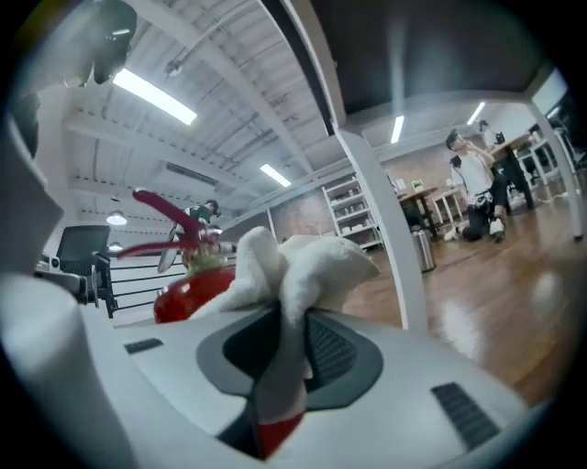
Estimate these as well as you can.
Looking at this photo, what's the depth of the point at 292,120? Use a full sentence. The point at 292,120 lies at roughly 93.7 inches from the camera.
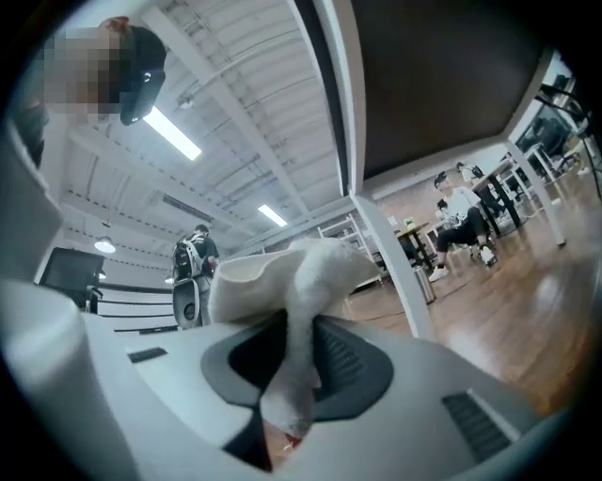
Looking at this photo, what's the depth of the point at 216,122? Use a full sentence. The point at 216,122 lies at roughly 64.3 inches from the camera.
